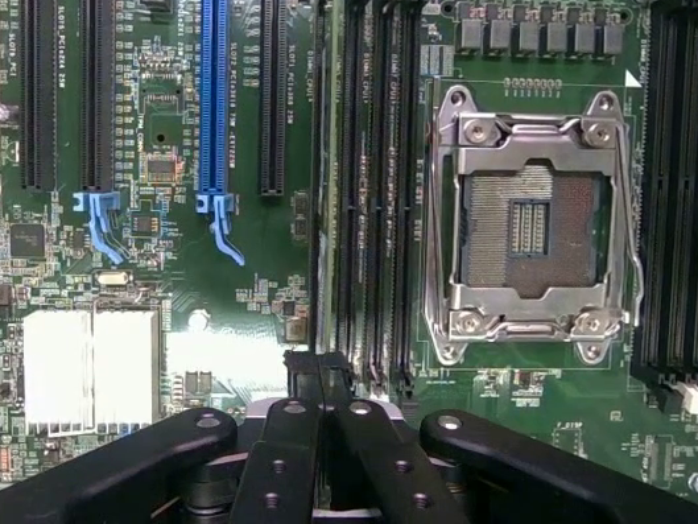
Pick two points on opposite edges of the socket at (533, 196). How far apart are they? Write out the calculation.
Actual span: about 8.2 cm
Edges: (533, 115), (533, 339)
Span in pixels = 339 - 115 = 224 px
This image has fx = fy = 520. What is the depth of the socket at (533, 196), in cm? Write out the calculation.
Depth = focal length * actual span / span in pixels = 520 * 8.2 / 224 = 19.0 cm
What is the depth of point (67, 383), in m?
0.180
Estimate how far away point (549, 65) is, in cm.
19.0
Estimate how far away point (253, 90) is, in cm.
18.6
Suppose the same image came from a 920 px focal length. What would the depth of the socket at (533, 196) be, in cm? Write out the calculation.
Depth = focal length * actual span / span in pixels = 920 * 8.2 / 224 = 33.7 cm
